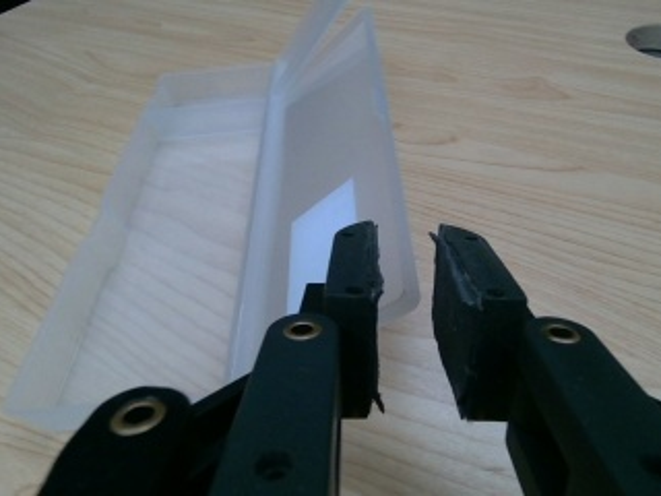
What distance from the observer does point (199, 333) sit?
0.592ft

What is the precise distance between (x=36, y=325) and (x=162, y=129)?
0.137 m

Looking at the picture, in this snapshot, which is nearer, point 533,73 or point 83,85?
point 533,73

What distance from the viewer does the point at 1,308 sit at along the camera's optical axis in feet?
0.672

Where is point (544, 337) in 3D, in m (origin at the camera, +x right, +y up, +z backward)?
(0.034, -0.014, -0.069)

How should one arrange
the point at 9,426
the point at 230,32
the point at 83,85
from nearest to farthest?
the point at 9,426 < the point at 83,85 < the point at 230,32

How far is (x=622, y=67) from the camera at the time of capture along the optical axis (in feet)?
0.856

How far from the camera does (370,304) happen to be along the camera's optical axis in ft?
0.249

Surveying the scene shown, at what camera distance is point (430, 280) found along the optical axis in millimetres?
179

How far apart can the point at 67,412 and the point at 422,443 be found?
0.126 m

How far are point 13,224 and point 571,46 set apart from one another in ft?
1.133

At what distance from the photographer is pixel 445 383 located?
0.496ft

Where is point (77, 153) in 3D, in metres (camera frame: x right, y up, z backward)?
(-0.147, 0.055, -0.276)

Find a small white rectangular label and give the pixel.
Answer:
(325, 242)

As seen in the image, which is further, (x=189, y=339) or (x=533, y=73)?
(x=533, y=73)

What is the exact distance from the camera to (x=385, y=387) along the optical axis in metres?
0.154

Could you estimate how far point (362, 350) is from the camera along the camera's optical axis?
78 mm

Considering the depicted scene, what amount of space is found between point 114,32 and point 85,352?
1.035 ft
